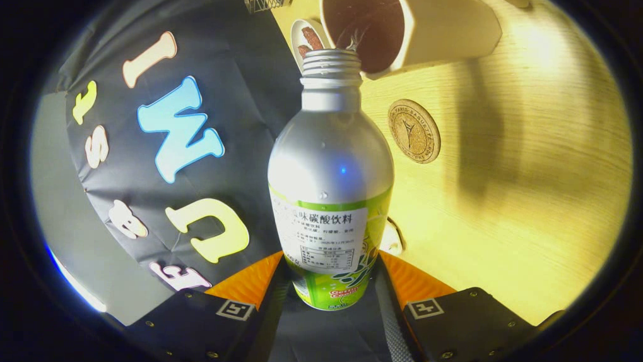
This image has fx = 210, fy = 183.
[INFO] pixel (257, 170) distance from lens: 26.3 in
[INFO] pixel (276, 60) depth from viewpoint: 21.9 in
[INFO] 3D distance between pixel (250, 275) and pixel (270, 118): 23.8 in
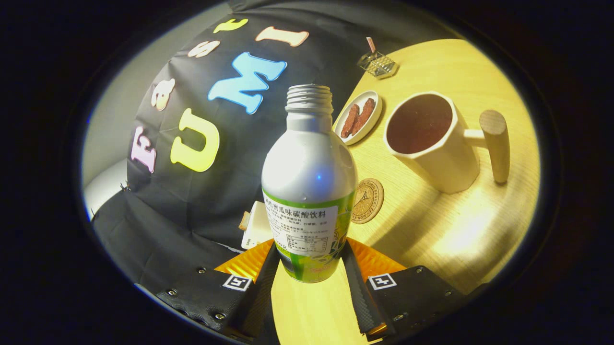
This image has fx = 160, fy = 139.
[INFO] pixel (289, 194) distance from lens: 3.1 in
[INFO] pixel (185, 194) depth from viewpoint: 25.3 in
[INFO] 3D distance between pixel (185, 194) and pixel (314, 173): 35.2 in
